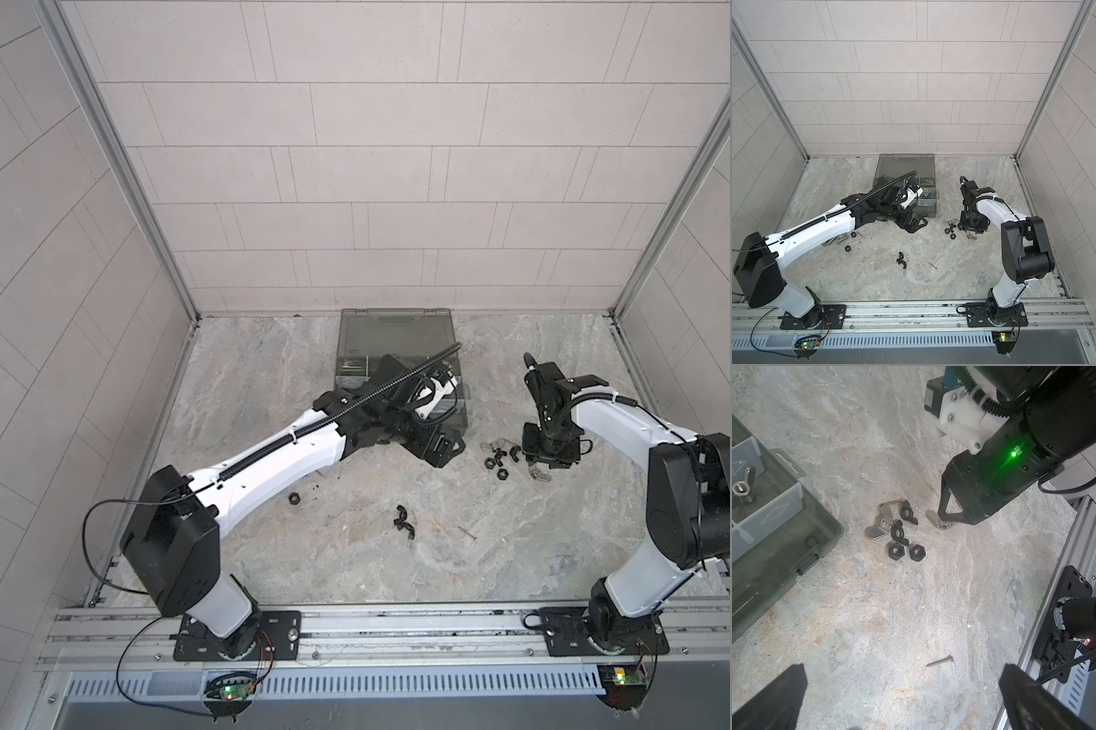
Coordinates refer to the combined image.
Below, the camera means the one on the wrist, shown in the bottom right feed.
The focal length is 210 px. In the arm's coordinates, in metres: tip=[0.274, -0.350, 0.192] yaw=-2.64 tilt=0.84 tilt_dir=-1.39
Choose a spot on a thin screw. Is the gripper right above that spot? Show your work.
Thin screw: pixel (939, 662)
Going straight down, the gripper lands at: (851, 647)
Error right in the picture ≈ 0.119 m
Error up in the picture ≈ -0.022 m
Picture right, in the arm's axes = (cos(yaw), sin(yaw)) = (cos(-2.64), sin(-2.64)) = (-0.877, -0.481)
Picture up, in the arm's axes = (-sin(yaw), cos(yaw)) = (0.481, -0.877)
Move = error right × picture right + error up × picture up = 0.119 × (-0.877, -0.481) + (-0.022) × (0.481, -0.877) = (-0.115, -0.038) m
Goal = tip + move = (0.274, -0.350) + (-0.115, -0.038) = (0.159, -0.388) m
Distance to move = √((-0.115)² + (-0.038)²) = 0.121 m
Lined up (within 0.02 m)? 0.121 ≥ 0.02, so no
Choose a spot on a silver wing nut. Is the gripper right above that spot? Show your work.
Silver wing nut: pixel (739, 492)
Going straight down, the gripper lands at: (851, 647)
Error right in the picture ≈ -0.141 m
Error up in the picture ≈ 0.163 m
Picture right, in the arm's axes = (cos(yaw), sin(yaw)) = (cos(-2.64), sin(-2.64)) = (-0.877, -0.481)
Picture up, in the arm's axes = (-sin(yaw), cos(yaw)) = (0.481, -0.877)
Move = error right × picture right + error up × picture up = -0.141 × (-0.877, -0.481) + 0.163 × (0.481, -0.877) = (0.202, -0.075) m
Goal = tip + move = (0.274, -0.350) + (0.202, -0.075) = (0.476, -0.425) m
Distance to move = √(0.202² + (-0.075)²) = 0.215 m
Lined up (within 0.02 m)? 0.215 ≥ 0.02, so no
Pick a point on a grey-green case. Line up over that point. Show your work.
Grey-green case: pixel (821, 524)
Going straight down, the gripper lands at: (851, 647)
Error right in the picture ≈ -0.050 m
Error up in the picture ≈ 0.140 m
Picture right, in the arm's axes = (cos(yaw), sin(yaw)) = (cos(-2.64), sin(-2.64)) = (-0.877, -0.481)
Picture up, in the arm's axes = (-sin(yaw), cos(yaw)) = (0.481, -0.877)
Move = error right × picture right + error up × picture up = -0.050 × (-0.877, -0.481) + 0.140 × (0.481, -0.877) = (0.111, -0.099) m
Goal = tip + move = (0.274, -0.350) + (0.111, -0.099) = (0.385, -0.449) m
Distance to move = √(0.111² + (-0.099)²) = 0.149 m
Already lined up (within 0.02 m)? 0.149 ≥ 0.02, so no
